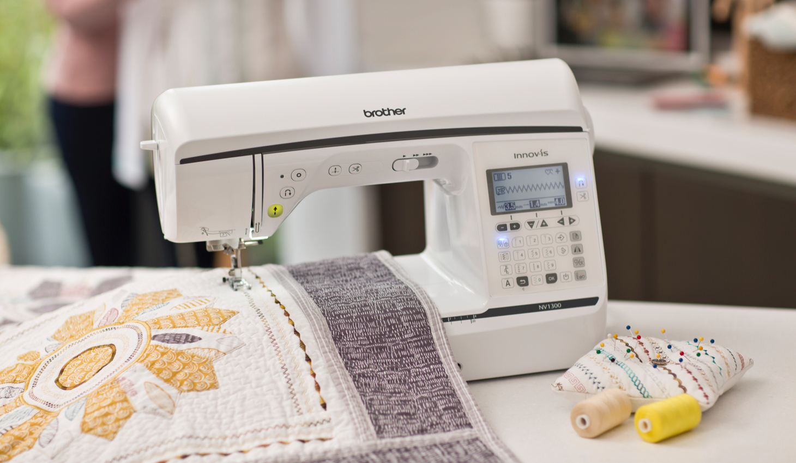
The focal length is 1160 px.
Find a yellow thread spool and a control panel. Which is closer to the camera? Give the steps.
Yellow thread spool: at (668, 418), depth ≈ 96.9 cm
Control panel: at (538, 215), depth ≈ 112.7 cm
Compare the depths: 96.9 < 112.7
Closer: yellow thread spool
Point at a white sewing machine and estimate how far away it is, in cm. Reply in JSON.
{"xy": [427, 136], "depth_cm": 110.4}
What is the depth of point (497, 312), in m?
1.11
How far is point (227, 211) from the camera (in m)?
1.08
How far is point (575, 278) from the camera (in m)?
1.13
